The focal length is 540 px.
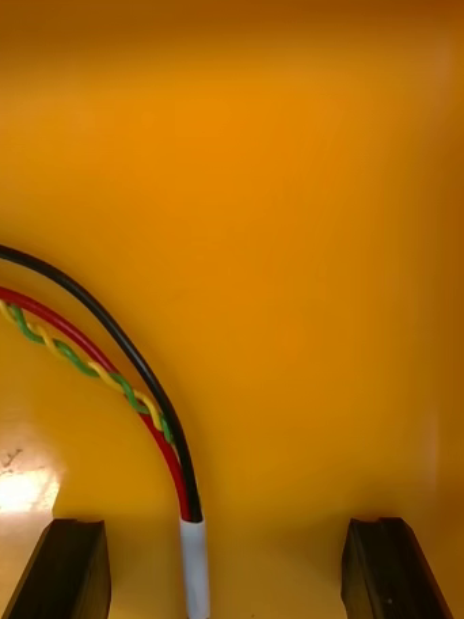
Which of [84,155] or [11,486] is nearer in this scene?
[84,155]

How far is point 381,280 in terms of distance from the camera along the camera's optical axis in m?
0.086

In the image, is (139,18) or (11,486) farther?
(11,486)

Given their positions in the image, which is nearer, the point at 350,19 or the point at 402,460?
the point at 350,19

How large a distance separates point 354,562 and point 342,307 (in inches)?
1.80

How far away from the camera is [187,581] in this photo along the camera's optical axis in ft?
0.339

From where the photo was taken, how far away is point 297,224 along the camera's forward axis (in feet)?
0.270

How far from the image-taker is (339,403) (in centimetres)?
9.4

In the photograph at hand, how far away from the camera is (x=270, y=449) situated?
0.320 feet

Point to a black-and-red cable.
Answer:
[194, 568]

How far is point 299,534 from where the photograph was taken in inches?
4.12

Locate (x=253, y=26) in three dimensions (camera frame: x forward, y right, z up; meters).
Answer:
(0.072, 0.003, 0.039)

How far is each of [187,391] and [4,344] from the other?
3.1cm

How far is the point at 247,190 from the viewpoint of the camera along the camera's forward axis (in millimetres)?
80

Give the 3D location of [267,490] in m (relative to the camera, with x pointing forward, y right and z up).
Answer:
(0.101, 0.007, -0.033)

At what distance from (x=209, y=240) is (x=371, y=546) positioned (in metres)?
0.059

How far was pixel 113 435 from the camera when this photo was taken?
96 mm

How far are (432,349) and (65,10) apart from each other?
0.077m
